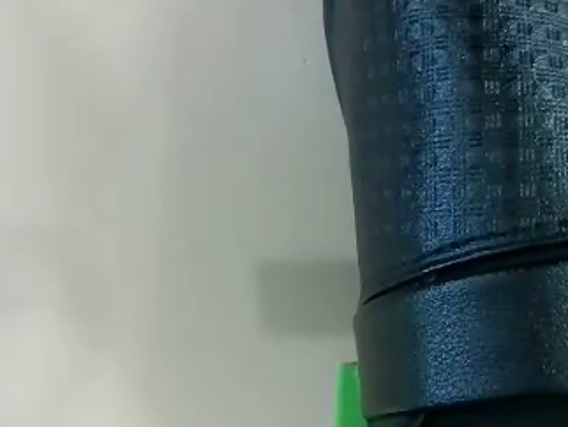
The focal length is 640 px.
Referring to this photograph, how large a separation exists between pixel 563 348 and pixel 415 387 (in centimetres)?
2.4

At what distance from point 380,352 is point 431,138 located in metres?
0.04

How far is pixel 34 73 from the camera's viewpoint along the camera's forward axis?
0.664 feet

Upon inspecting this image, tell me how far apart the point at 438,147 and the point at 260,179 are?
3.85 inches

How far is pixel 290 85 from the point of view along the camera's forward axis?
189mm

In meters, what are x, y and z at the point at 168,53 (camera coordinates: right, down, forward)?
(-0.036, -0.049, 0.192)

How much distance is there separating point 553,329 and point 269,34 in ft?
0.41

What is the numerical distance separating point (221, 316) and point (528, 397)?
0.461ft

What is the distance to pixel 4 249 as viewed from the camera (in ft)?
0.75

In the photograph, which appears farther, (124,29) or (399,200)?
(124,29)

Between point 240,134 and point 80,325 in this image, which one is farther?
point 80,325

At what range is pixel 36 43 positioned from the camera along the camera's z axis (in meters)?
0.20

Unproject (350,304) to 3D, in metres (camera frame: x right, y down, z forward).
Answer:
(0.021, 0.030, 0.209)

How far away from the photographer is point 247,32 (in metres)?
0.19

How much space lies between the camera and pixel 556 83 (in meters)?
0.10

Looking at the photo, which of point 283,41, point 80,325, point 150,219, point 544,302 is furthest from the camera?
point 80,325

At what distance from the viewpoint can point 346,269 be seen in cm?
20.5

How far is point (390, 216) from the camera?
4.39 inches

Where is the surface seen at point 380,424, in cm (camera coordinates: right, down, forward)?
(1.6, 3.7, 10.6)

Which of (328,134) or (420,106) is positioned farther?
(328,134)

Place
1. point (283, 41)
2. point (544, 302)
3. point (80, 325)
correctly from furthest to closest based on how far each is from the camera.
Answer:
point (80, 325) → point (283, 41) → point (544, 302)

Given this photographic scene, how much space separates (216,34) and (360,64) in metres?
0.08

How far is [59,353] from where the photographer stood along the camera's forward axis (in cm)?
23.9
